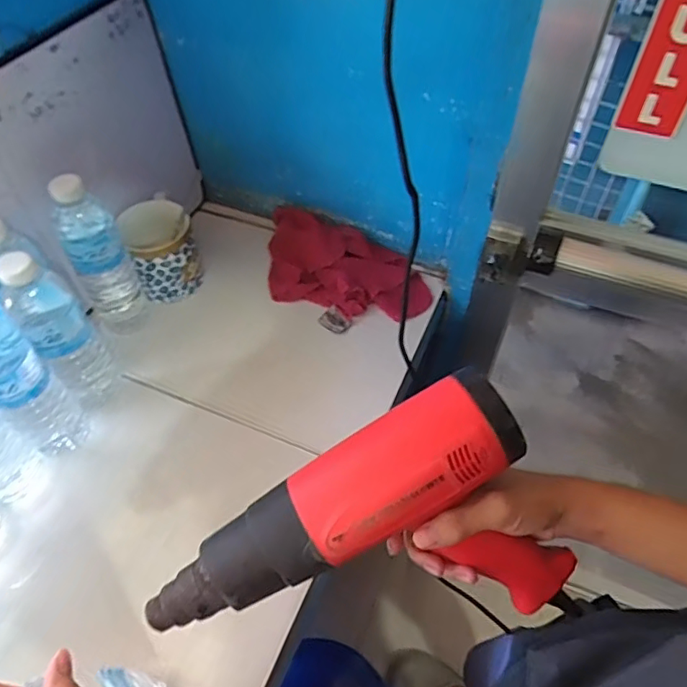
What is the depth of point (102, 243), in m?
0.611
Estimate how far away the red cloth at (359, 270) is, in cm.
75.1
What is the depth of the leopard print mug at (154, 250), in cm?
72.2
